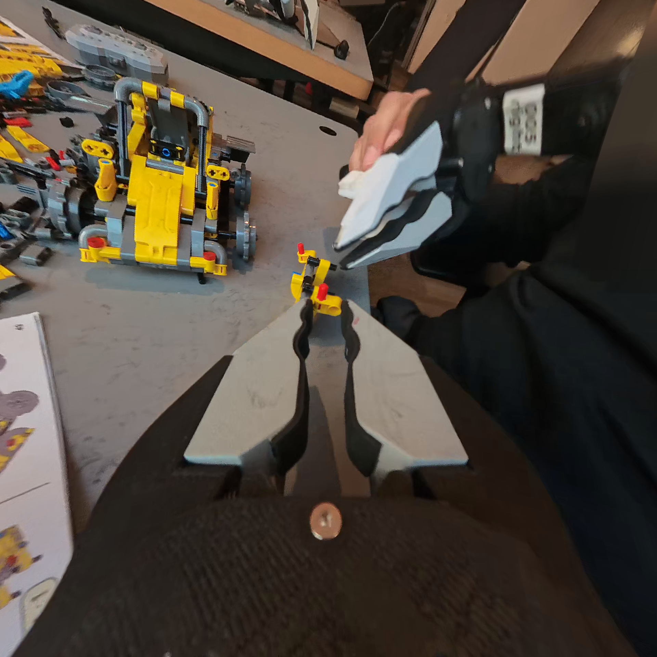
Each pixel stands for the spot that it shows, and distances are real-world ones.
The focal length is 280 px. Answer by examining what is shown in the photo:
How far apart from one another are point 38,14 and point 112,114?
1.488 feet

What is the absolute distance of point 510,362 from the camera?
222 millimetres

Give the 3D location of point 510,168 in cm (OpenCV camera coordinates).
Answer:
(231.6, -204.1, 351.6)

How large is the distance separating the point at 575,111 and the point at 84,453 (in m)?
0.32

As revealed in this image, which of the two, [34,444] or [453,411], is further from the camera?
[34,444]

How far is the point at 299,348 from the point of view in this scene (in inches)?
4.04

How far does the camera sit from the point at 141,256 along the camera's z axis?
0.18 meters

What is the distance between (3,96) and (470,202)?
0.44 metres

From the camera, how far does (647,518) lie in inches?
6.00

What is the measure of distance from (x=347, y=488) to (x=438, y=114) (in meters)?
0.23

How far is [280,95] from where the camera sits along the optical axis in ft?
1.88

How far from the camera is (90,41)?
33.6 centimetres

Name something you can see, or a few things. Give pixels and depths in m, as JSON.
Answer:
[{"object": "grey desk", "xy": [142, 337], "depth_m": 0.175}, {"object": "small yellow connector", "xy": [326, 305], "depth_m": 0.144}]

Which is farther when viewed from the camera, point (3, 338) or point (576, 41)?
point (576, 41)

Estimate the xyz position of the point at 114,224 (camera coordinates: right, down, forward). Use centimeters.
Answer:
(-13.7, -6.6, 17.6)

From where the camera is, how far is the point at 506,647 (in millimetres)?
37

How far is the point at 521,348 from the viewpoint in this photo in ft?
0.73

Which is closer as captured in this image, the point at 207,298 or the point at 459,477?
the point at 459,477
